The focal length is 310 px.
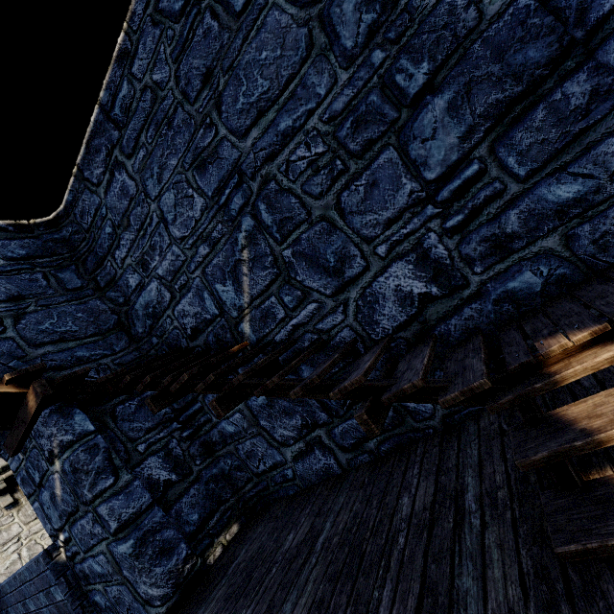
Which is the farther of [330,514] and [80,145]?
[80,145]

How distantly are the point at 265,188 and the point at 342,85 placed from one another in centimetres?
121

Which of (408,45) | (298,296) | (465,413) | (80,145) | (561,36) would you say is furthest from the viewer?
(80,145)

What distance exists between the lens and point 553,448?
61.4 inches

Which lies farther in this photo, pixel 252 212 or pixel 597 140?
pixel 252 212

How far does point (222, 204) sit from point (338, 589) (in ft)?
12.4

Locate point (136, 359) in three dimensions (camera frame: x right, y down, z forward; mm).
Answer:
(-2715, 834, 4895)

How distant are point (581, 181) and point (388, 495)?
2.92 meters

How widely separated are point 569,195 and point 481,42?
1.31 meters

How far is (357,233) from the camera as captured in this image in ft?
9.96

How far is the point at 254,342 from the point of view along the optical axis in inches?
157

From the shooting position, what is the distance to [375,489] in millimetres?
2961

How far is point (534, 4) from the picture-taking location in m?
2.03

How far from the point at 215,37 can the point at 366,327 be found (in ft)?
11.3

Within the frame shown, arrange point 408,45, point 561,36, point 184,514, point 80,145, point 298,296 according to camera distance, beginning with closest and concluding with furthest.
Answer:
point 561,36, point 408,45, point 298,296, point 184,514, point 80,145

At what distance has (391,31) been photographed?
8.27ft

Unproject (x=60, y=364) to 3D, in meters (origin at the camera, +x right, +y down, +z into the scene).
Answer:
(-3.38, 0.79, 4.22)

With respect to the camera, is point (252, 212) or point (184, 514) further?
point (184, 514)

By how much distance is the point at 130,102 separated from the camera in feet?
13.1

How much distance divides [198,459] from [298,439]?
5.78ft

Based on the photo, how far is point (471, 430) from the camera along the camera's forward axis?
276 centimetres

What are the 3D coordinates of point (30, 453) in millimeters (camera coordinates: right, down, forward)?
(-3722, 1968, 4129)

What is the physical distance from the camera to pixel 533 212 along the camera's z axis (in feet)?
7.77
